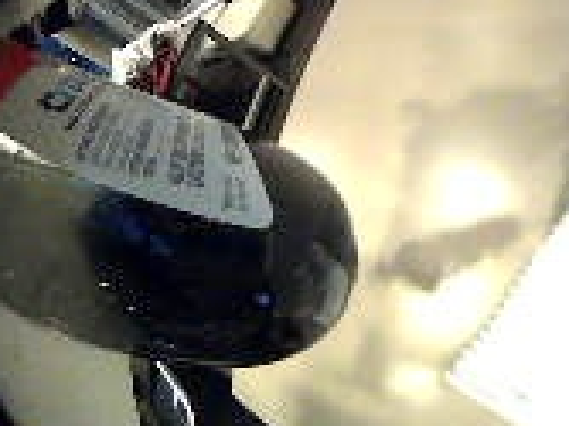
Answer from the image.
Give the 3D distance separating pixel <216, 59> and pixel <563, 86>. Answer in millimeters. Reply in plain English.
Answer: I'd say 2369 millimetres.
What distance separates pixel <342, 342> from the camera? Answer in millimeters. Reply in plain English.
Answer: Looks like 280 millimetres.
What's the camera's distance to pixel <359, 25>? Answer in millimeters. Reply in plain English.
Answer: Maybe 327 millimetres.
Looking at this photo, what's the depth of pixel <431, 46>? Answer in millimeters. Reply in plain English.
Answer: 240 millimetres or so.
